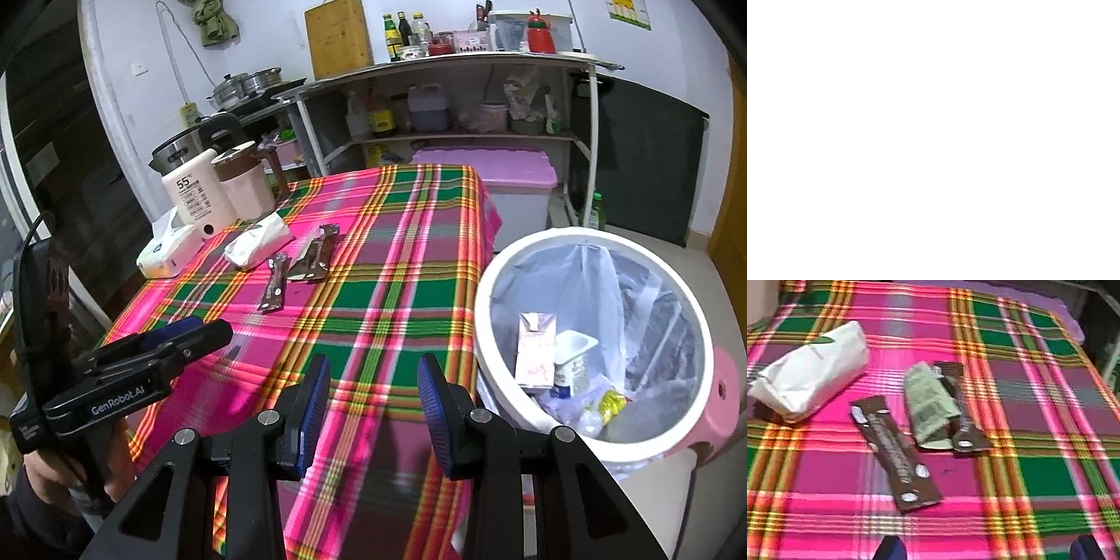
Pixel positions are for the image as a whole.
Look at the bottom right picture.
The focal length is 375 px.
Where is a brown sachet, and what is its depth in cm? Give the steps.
Position in the image: (897, 463)
Edges: (878, 461), (914, 444)
Size in the image = sqrt((914 - 878)**2 + (461 - 444)**2) = 40 px
Physical size ~ 2.4 cm
Distance from the camera = focal length * physical size / size in the image = 375 * 2.4 / 40 = 22.5 cm
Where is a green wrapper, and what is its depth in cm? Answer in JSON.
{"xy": [931, 405], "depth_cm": 24.6}
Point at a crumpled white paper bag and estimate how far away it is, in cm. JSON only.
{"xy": [812, 378], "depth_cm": 22.4}
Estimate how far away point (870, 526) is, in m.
0.19
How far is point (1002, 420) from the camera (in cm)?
28.5
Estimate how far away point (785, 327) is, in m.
0.32
